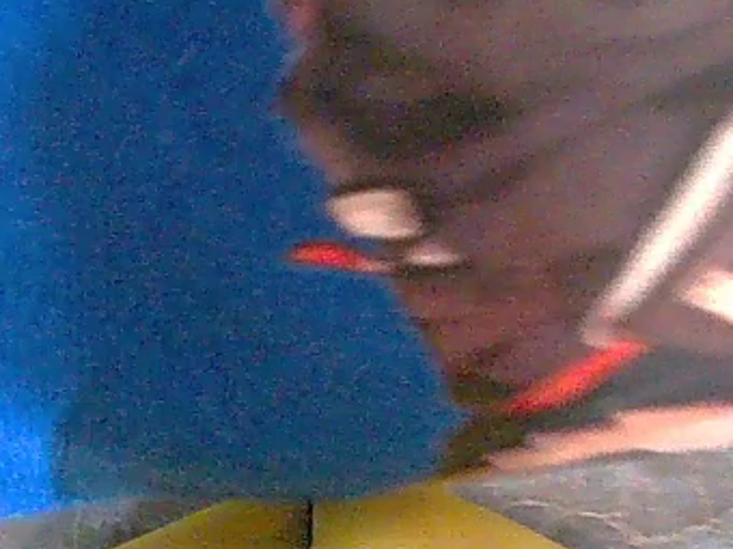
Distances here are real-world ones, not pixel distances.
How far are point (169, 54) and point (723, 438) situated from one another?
60 mm

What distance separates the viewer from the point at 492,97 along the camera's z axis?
43 mm

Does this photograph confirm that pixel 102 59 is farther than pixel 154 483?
No

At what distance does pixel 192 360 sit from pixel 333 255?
1.1cm

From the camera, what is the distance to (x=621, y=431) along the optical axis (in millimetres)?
69

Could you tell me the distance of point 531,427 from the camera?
0.065 m

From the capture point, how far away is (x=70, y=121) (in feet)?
0.123

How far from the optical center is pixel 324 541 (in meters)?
0.075

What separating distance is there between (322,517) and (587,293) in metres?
0.037

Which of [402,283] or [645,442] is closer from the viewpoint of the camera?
[402,283]

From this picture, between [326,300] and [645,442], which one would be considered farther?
[645,442]

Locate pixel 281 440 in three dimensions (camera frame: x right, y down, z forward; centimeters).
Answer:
(-0.6, 1.1, 5.9)

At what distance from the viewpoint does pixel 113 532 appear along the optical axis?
12.7cm

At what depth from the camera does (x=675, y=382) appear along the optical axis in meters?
0.063

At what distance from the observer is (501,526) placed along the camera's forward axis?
7.8 cm

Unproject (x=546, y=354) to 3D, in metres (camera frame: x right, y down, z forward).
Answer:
(0.012, 0.005, 0.058)

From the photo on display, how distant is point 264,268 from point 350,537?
1.46 inches

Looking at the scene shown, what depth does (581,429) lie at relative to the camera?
6.7 centimetres

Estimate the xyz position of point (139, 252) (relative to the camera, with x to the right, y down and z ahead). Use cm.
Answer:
(-1.2, -0.1, 4.4)
